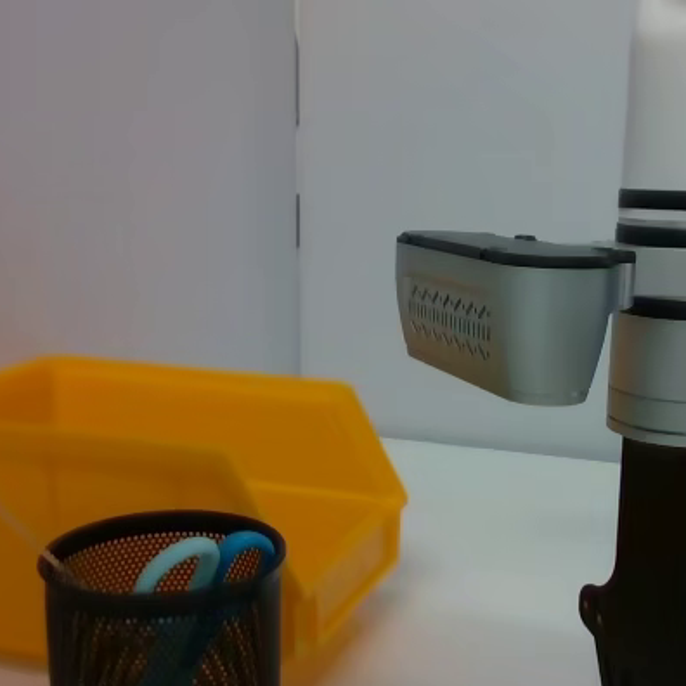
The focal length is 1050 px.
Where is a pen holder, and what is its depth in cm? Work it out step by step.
Position in the image: (165, 674)
Endpoints: (51, 671), (278, 671)
Size in the image = 278 - 51 = 227 px
Actual size ≈ 7.5 cm
Distance = focal length × actual size / size in the image = 1050 × 7.5 / 227 = 34.7 cm
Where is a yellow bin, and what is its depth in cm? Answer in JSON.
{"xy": [77, 440], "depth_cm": 45.3}
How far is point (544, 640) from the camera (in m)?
0.545
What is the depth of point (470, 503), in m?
0.748
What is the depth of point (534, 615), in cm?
57.3
